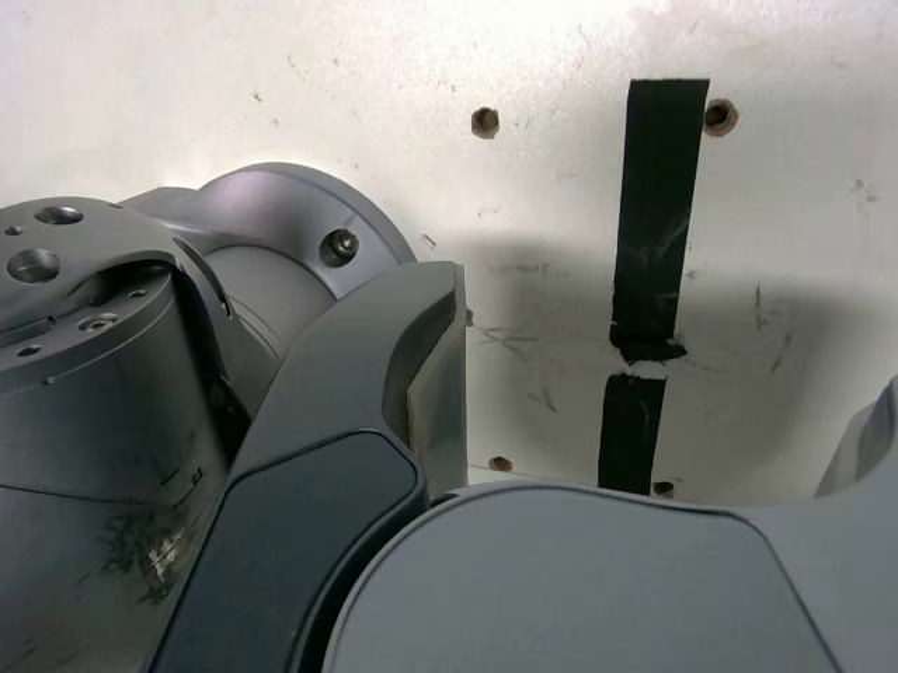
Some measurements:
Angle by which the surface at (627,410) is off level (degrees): 0
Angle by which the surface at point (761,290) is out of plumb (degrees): 90
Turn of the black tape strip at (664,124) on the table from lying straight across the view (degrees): 83
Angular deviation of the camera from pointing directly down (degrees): 35
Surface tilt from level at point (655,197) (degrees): 0
